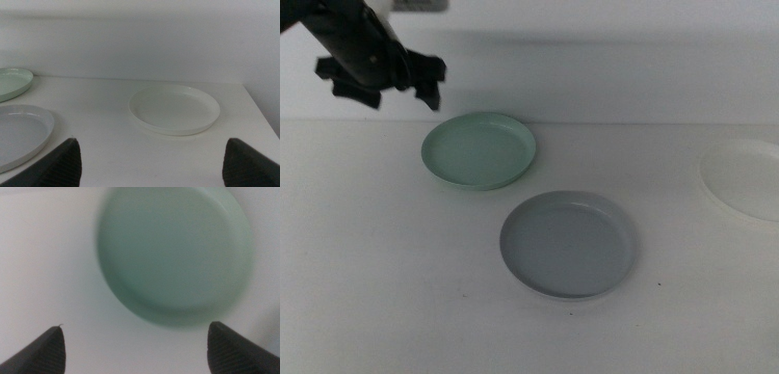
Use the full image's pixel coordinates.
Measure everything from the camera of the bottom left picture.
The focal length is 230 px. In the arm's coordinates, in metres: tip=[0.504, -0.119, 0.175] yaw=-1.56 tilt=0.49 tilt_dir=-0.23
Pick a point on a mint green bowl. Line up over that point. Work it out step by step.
Mint green bowl: at (173, 251)
Going straight down, the gripper lands at: (117, 323)
Gap right in the picture ≈ 0.071 m
Gap up in the picture ≈ 0.083 m
Picture right, in the arm's axes = (cos(yaw), sin(yaw)) = (cos(-1.56), sin(-1.56)) = (0.011, -1.000)
Picture up, in the arm's axes = (-sin(yaw), cos(yaw)) = (1.000, 0.011)
Move = gap right × picture right + gap up × picture up = 0.071 × (0.011, -1.000) + 0.083 × (1.000, 0.011) = (0.084, -0.070) m
Target = tip + move = (0.504, -0.119) + (0.084, -0.070) = (0.588, -0.189) m
Distance to move = √(0.084² + (-0.070)²) = 0.109 m
Lined up before moving (within 0.02 m)? 0.109 ≥ 0.02, so no
